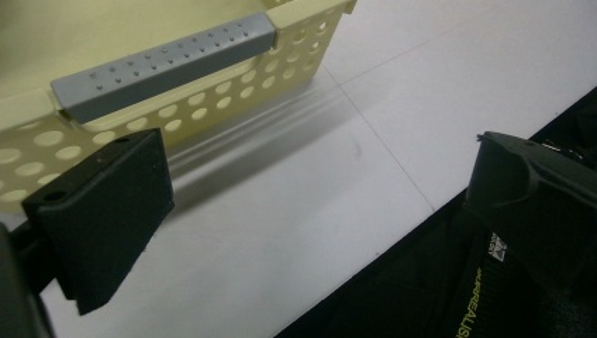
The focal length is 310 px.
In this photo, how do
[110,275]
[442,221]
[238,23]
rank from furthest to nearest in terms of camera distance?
[442,221] → [238,23] → [110,275]

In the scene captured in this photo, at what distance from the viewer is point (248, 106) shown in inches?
7.65

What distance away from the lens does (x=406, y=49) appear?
24.0cm

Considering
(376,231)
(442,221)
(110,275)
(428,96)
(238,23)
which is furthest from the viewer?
(428,96)

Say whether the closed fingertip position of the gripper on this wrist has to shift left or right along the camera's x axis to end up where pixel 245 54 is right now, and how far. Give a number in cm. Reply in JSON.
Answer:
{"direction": "left", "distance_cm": 2.6}

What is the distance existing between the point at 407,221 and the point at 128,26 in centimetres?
22.4

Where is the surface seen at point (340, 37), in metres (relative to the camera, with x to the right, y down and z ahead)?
(0.032, -0.101, 0.233)

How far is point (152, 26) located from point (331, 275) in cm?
20.0

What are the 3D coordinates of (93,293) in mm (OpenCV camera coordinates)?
(-42, 26, 62)

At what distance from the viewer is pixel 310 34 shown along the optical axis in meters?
0.165

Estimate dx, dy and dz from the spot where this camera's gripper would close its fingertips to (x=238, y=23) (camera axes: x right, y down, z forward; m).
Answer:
(-0.028, -0.052, 0.010)

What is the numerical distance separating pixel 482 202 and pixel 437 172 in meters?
0.128

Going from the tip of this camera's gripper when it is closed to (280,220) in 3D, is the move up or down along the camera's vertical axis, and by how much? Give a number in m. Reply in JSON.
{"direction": "down", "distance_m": 0.034}

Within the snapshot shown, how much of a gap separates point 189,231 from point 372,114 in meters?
0.140

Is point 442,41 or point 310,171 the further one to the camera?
point 442,41

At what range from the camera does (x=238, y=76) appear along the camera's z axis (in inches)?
6.11

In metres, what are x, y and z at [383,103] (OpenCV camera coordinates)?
(0.061, -0.047, 0.218)

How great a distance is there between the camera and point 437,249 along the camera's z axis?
0.202 m

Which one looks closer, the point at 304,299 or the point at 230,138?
the point at 304,299

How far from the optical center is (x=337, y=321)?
0.563 ft

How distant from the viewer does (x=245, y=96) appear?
18.2 centimetres

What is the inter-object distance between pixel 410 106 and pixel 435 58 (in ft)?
0.184

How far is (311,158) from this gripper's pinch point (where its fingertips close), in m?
0.085

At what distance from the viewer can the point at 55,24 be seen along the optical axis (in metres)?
0.196

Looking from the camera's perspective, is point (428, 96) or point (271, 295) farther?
point (428, 96)

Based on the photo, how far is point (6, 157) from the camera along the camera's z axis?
11.8cm

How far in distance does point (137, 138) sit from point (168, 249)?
0.101m
